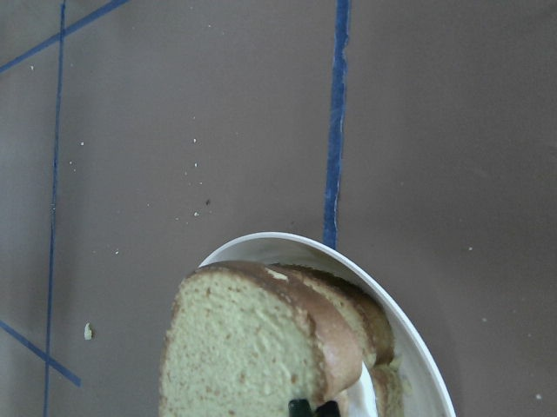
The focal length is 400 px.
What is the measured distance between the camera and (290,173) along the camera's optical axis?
256 millimetres

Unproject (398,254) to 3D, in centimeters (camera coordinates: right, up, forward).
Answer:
(6.1, -2.5, 20.8)

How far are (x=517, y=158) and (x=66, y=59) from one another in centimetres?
50.3

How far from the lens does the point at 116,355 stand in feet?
1.29

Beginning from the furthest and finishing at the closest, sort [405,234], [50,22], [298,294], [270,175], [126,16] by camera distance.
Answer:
[50,22] > [126,16] > [270,175] > [405,234] > [298,294]

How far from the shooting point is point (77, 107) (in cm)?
46.2

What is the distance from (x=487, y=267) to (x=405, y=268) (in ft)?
0.13

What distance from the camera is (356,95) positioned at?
0.23m

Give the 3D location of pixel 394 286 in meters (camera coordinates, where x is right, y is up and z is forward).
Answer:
(0.060, -0.041, 0.209)

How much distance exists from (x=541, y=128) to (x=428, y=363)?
116mm

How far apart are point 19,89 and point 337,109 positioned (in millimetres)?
568

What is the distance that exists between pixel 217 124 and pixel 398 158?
14.8cm

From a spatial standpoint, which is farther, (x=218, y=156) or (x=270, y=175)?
(x=218, y=156)

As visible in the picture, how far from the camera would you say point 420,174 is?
0.660 ft

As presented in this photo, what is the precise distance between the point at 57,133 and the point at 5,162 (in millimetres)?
206

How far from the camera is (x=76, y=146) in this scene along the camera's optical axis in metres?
0.46

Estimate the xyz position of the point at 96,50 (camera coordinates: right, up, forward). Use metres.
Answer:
(-0.199, 0.170, 0.435)

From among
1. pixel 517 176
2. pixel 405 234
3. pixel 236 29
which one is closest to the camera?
pixel 517 176

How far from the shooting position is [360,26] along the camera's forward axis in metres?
0.23

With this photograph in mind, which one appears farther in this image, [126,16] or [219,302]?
[126,16]

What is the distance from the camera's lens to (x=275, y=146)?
0.27 m

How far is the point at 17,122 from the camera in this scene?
60.0 cm

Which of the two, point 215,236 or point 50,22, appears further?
point 50,22
